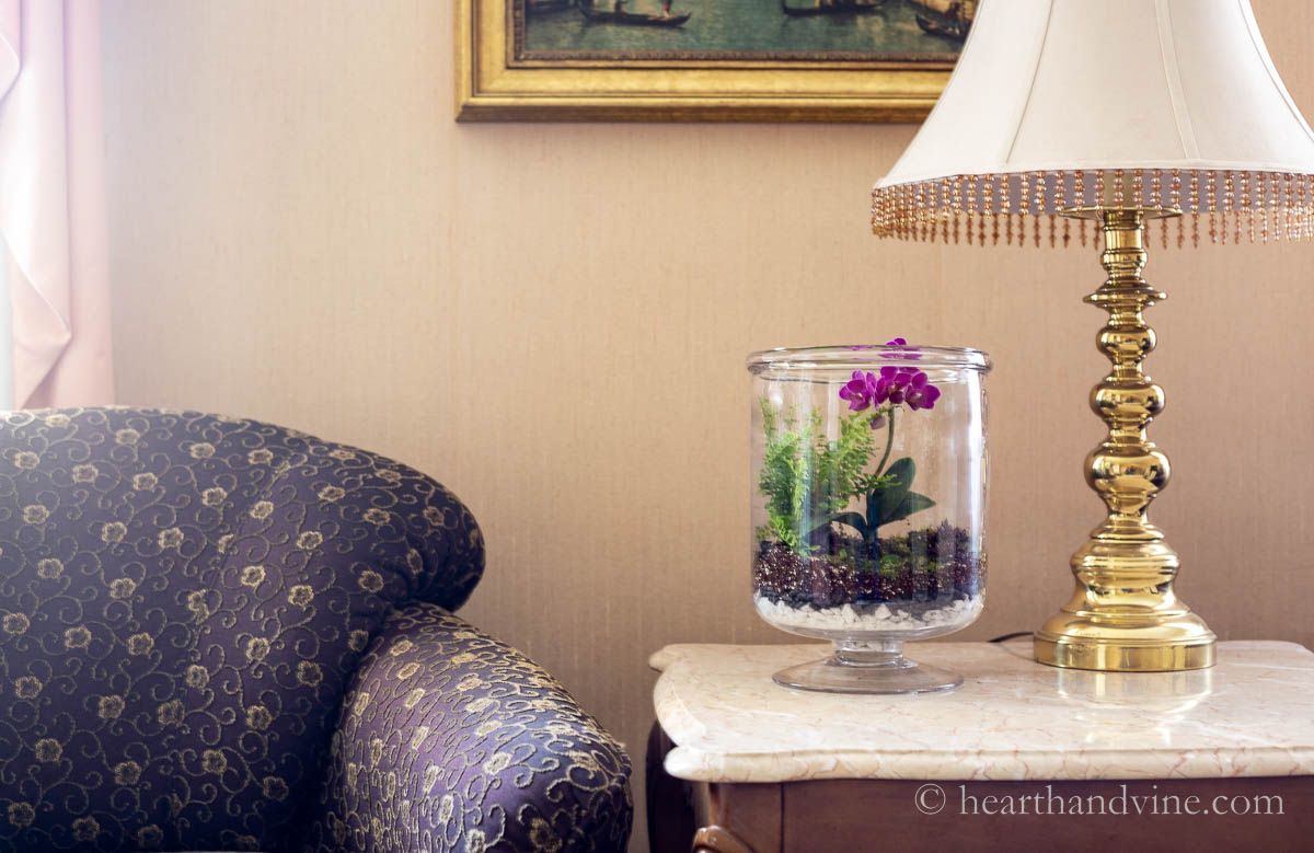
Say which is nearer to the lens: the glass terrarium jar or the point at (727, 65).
glass terrarium jar
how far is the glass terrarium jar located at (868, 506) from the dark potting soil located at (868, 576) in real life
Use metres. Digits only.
0.06
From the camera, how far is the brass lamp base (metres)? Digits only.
1.61
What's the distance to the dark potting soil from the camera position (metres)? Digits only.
1.48
